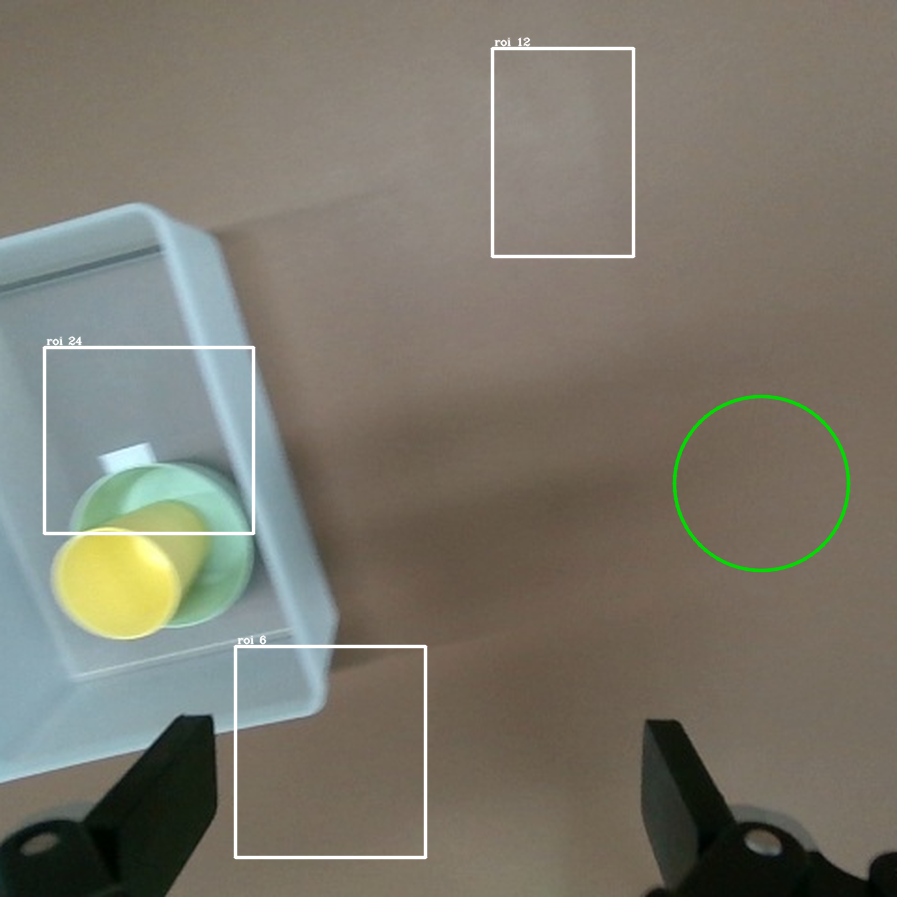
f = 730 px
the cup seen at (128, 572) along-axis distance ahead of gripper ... 289mm
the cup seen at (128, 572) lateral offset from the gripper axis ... 212mm left
